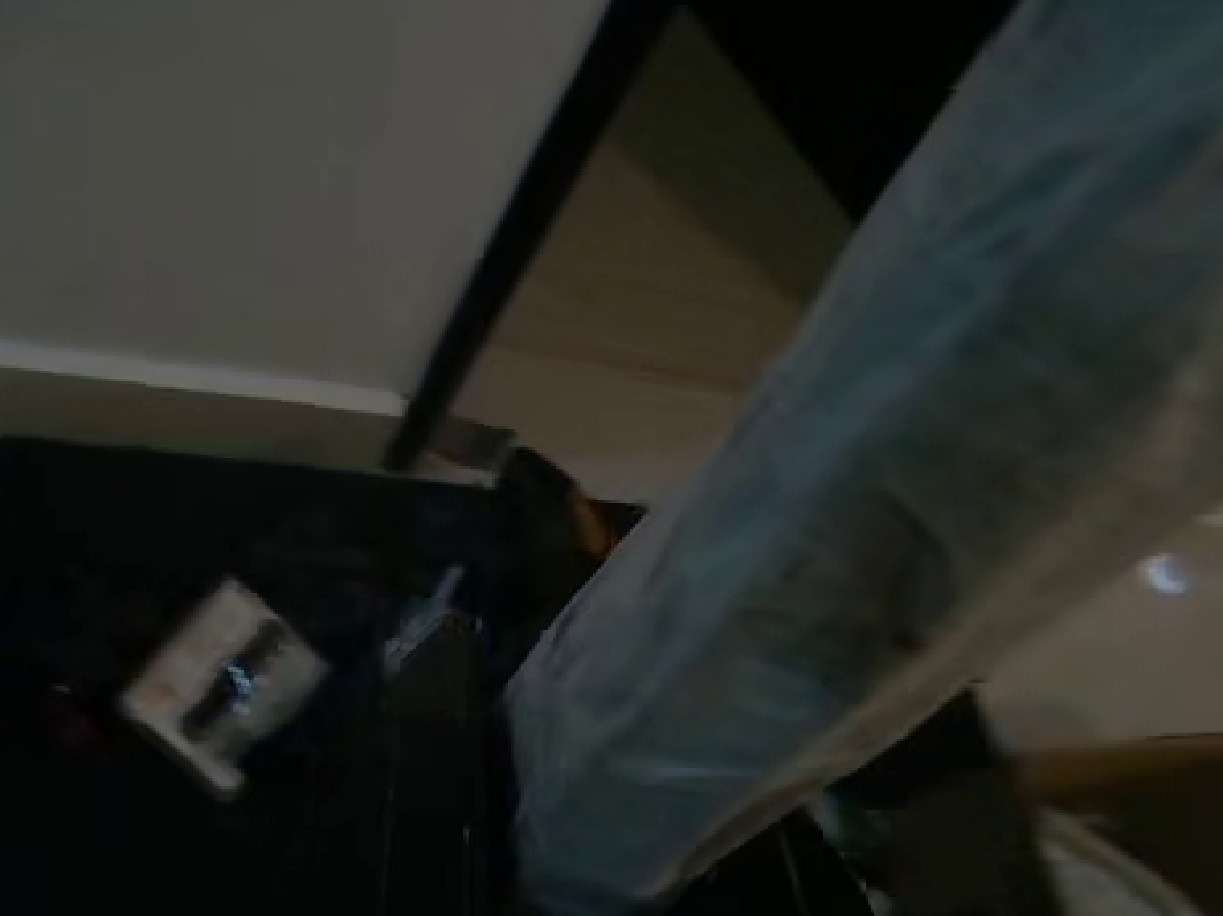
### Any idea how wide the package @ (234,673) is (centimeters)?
Approx. 10.0 centimetres.

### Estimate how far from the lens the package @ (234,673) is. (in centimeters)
Approx. 62.6 centimetres.

